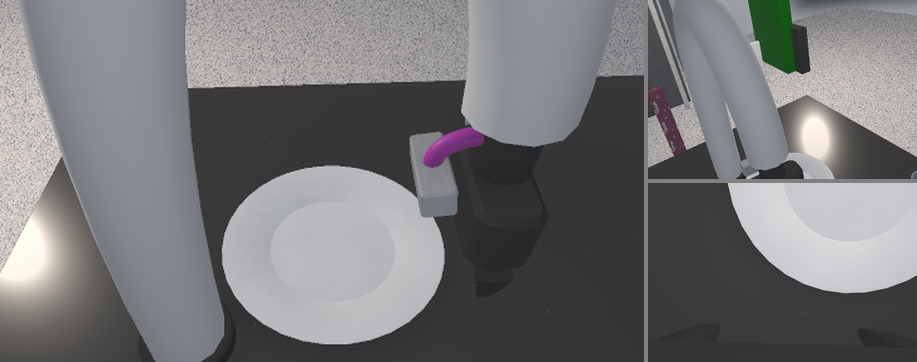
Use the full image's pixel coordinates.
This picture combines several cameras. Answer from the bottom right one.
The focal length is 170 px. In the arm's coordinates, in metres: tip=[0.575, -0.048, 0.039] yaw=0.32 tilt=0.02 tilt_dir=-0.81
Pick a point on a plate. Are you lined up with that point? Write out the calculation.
Plate: at (837, 214)
Going straight down, the gripper lands at: (780, 287)
Gap right in the picture ≈ 0.056 m
Gap up in the picture ≈ 0.080 m
Picture right, in the arm's axes = (cos(yaw), sin(yaw)) = (cos(0.32), sin(0.32)) = (0.949, 0.315)
Picture up, in the arm's axes = (-sin(yaw), cos(yaw)) = (-0.315, 0.949)
Move = gap right · picture right + gap up · picture up = 0.056 · (0.949, 0.315) + 0.080 · (-0.315, 0.949) = (0.028, 0.094) m
Goal = tip + move = (0.575, -0.048) + (0.028, 0.094) = (0.603, 0.046) m
Length of the move = √(0.028² + 0.094²) = 0.098 m
Lined up (within 0.02 m)? 0.098 ≥ 0.02, so no
